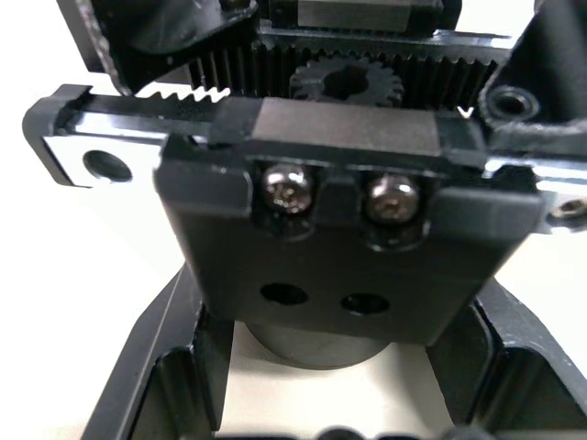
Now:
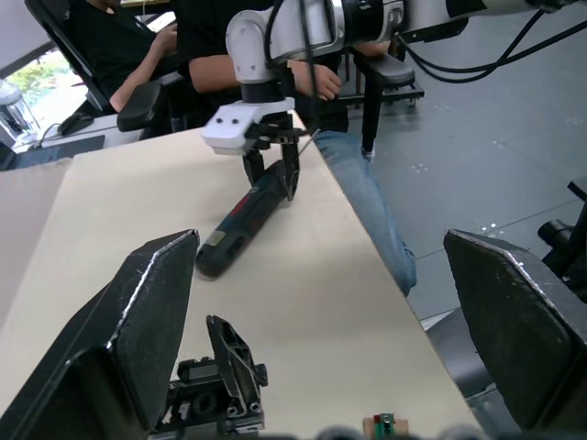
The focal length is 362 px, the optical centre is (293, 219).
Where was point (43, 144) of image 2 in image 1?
out of view
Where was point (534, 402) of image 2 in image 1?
on the gripper
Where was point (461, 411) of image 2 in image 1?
out of view
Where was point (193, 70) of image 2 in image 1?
out of view
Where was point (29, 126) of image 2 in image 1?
out of view
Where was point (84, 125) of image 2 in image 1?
out of view
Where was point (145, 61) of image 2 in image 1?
out of view
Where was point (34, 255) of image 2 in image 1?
out of view
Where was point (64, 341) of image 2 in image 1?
on the gripper
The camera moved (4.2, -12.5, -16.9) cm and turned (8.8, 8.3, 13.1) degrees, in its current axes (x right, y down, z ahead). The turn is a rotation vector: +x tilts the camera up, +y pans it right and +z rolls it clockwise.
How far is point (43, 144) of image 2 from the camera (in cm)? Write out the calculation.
Same point in image 1: out of view, so can't triangulate
Depth: about 96.1 cm
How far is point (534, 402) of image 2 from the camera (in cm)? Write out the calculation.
Same point in image 1: it moves with the camera, so can't triangulate
Depth: about 6.6 cm
